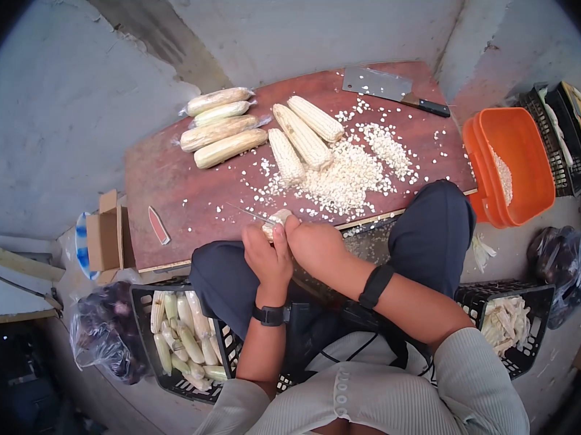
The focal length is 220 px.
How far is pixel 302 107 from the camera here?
0.44m

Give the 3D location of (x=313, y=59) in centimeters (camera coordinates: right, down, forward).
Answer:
(5.8, -40.8, 46.4)

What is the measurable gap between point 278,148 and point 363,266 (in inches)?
11.56

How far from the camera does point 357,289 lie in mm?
295

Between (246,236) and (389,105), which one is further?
(389,105)

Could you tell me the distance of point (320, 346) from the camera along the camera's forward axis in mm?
406

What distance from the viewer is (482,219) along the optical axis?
1.458 feet

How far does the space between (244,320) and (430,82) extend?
0.74m

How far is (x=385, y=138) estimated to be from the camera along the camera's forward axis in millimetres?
455

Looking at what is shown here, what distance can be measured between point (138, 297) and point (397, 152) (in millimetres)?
923

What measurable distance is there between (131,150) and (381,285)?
0.78m

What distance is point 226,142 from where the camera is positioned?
0.46m

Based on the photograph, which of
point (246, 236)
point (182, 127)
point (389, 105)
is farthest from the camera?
point (182, 127)

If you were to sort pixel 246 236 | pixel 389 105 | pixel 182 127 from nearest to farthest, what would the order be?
1. pixel 246 236
2. pixel 389 105
3. pixel 182 127

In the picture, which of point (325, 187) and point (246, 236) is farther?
point (325, 187)

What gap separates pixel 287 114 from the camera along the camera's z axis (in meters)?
0.45

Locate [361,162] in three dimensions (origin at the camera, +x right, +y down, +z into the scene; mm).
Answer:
(155, -120, 458)

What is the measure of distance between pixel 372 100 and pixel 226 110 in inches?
14.02

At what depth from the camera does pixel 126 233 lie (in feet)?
2.22

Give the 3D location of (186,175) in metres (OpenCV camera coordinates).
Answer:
(-0.269, -0.108, 0.523)

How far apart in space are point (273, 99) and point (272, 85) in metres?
0.05

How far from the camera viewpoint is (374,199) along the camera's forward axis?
0.46 m

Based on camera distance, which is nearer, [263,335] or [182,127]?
[263,335]
